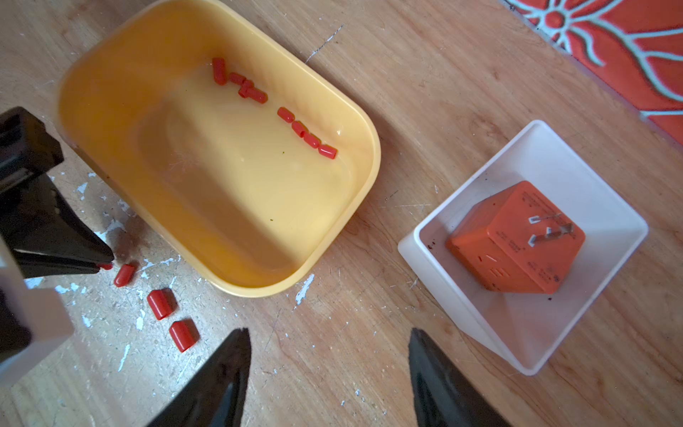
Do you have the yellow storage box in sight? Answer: yes
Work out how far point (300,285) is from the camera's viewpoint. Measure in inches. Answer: 8.8
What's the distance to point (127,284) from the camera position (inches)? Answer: 8.5
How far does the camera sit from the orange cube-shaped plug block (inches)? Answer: 6.9
